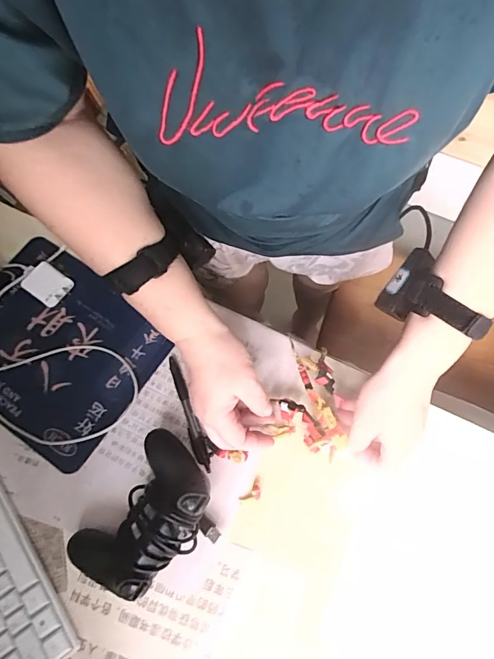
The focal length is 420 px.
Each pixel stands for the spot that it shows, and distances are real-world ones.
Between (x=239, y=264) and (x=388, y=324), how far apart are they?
364mm

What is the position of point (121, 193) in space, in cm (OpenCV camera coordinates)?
(-10.2, -11.4, 36.9)

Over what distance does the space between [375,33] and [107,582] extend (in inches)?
18.32

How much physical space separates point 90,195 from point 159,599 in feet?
1.286

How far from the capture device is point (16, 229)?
0.611m

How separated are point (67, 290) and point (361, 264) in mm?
420

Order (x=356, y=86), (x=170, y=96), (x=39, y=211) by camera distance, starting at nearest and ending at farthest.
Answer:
(x=356, y=86) < (x=170, y=96) < (x=39, y=211)

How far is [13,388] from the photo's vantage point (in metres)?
0.536

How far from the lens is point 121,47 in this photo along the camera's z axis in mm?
230

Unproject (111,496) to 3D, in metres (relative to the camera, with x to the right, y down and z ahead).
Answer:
(-0.145, 0.184, 0.476)

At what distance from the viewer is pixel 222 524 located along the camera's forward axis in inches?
17.47

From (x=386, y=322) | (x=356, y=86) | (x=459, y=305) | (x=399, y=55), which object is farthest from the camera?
(x=386, y=322)

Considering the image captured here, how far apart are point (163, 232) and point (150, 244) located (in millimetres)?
22

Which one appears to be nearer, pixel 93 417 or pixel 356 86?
pixel 356 86

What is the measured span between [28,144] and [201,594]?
0.437 meters

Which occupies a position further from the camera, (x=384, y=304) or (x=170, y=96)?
(x=384, y=304)

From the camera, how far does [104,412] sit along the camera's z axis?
0.509m

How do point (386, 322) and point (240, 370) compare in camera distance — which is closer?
point (240, 370)

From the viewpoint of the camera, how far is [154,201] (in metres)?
0.407

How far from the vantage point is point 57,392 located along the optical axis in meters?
0.526

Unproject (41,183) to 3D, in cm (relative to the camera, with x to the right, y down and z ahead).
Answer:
(-15.7, -11.4, 34.8)

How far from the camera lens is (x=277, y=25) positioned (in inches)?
7.91

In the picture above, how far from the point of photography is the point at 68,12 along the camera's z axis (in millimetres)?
219
